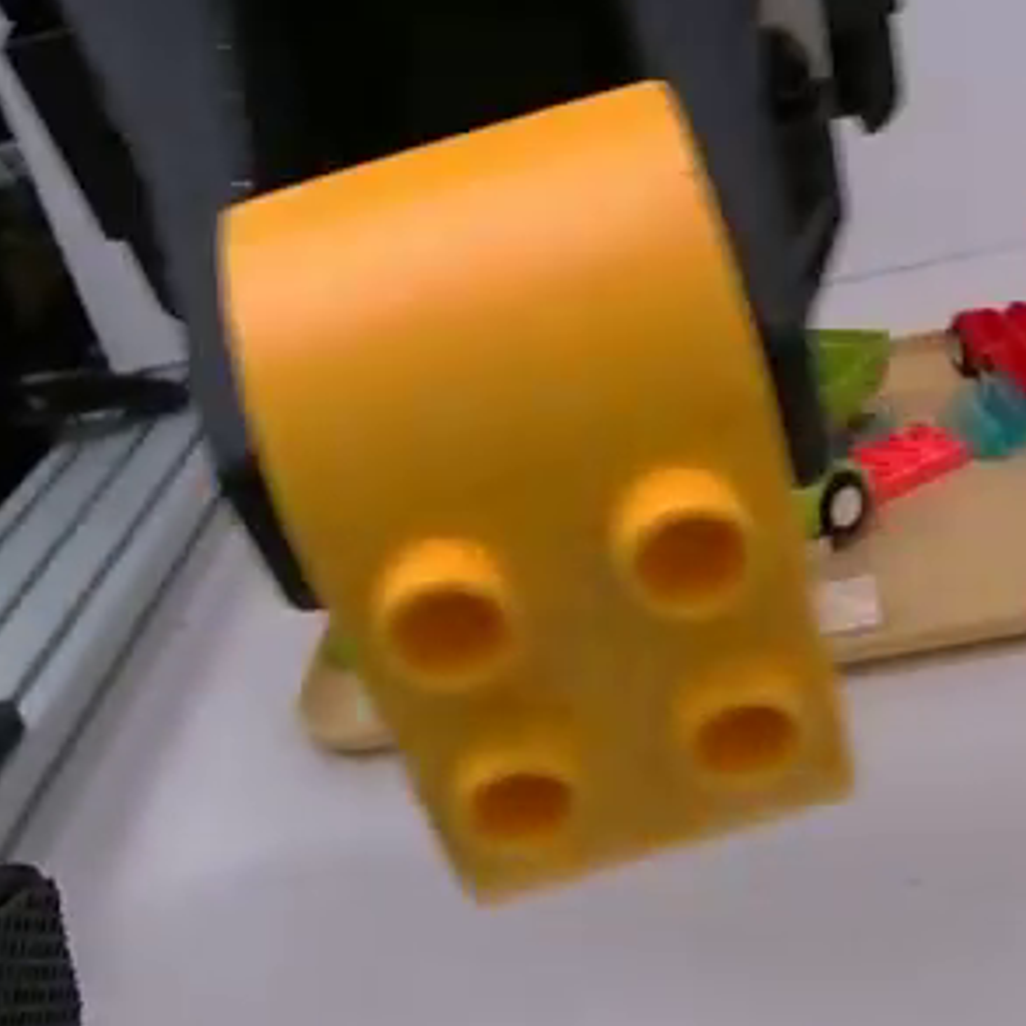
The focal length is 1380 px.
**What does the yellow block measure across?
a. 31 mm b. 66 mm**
a. 31 mm

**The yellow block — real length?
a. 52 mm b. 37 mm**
a. 52 mm

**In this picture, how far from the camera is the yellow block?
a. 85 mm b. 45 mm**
a. 85 mm

